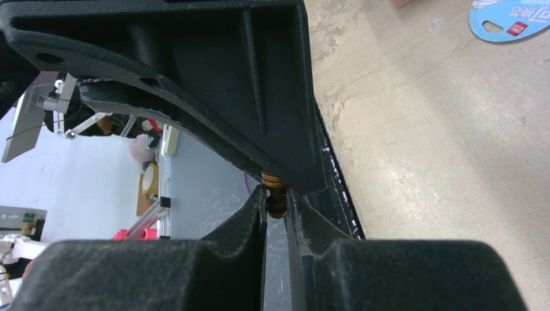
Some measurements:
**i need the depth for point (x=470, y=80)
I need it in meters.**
Estimated at 0.279 meters.

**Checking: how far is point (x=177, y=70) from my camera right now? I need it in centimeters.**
10.4 centimeters, roughly.

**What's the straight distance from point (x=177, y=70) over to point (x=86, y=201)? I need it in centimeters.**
I'd say 284.2 centimeters.

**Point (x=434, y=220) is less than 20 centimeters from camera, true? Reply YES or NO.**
NO

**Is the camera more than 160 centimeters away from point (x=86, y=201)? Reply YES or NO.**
YES

